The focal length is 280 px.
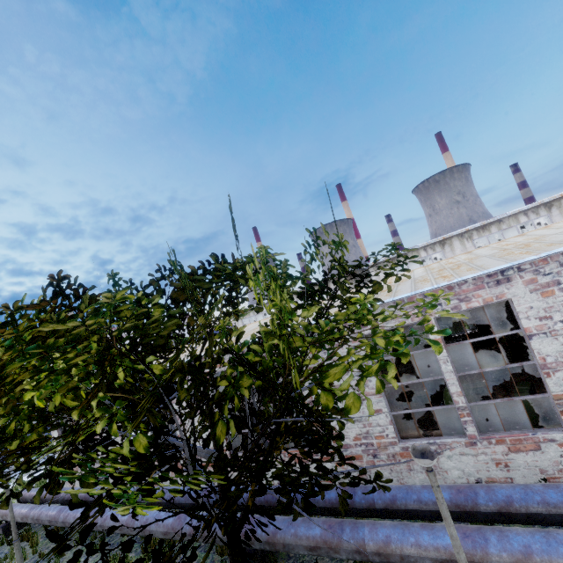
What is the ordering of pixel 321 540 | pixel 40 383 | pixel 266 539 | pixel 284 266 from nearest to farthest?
pixel 40 383
pixel 284 266
pixel 321 540
pixel 266 539

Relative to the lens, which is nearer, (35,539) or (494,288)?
(494,288)

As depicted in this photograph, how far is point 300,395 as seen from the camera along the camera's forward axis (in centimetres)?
425

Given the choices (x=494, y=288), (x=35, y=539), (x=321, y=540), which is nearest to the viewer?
(x=321, y=540)

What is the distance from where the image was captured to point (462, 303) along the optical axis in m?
7.14

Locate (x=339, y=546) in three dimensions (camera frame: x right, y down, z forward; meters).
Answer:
(1.09, 4.99, 5.30)

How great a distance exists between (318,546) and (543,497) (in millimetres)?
4094

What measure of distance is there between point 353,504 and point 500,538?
2.78 m

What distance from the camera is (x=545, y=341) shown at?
643cm

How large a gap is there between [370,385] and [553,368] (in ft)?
13.6

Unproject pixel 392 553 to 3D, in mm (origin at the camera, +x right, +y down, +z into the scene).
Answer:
(1919, 4696, 4855)

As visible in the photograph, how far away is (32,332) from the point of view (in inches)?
98.4

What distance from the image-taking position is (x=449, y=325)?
26.6 meters

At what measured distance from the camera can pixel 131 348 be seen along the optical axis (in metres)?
4.59

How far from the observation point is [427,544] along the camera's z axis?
467 cm

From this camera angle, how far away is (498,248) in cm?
972

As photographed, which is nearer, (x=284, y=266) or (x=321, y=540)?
(x=284, y=266)

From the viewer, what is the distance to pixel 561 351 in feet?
20.7

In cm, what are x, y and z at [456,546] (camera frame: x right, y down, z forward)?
(210, 318, 338)

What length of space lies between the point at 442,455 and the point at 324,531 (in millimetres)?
3917

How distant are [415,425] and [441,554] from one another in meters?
6.75

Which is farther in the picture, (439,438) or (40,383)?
(439,438)

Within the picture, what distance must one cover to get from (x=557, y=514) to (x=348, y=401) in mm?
5152
